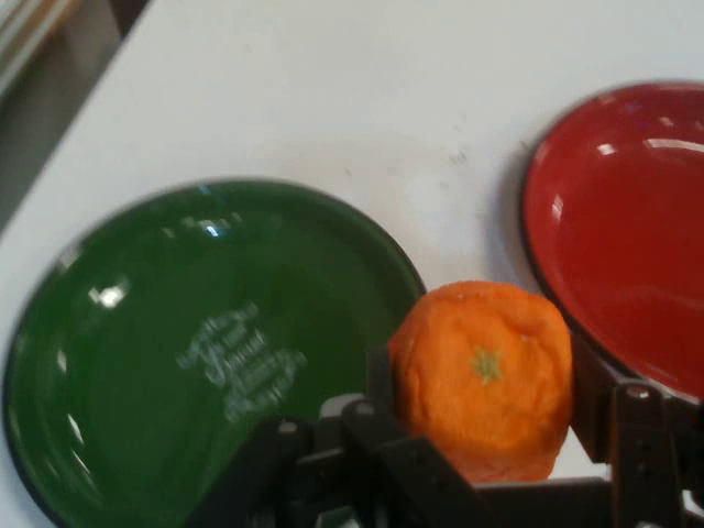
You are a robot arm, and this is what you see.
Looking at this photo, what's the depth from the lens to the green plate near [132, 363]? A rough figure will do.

Its depth is about 37 cm.

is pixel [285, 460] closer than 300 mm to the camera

Yes.

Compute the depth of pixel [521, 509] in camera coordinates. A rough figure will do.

The camera is 11 cm from pixel [521, 509].

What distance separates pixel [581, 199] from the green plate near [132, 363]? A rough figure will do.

That's roughly 30 cm.

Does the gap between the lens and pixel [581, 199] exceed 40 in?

No.

